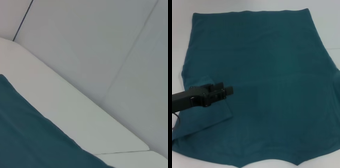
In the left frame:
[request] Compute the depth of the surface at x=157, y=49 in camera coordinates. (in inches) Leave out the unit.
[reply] 35.1
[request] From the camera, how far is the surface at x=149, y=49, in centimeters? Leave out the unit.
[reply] 90.6
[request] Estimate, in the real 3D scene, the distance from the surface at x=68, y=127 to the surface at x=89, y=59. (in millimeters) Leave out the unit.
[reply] 328
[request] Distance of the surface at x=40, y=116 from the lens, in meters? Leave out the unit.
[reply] 0.688
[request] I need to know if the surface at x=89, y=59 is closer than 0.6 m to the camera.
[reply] Nope
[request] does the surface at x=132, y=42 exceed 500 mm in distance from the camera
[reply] Yep
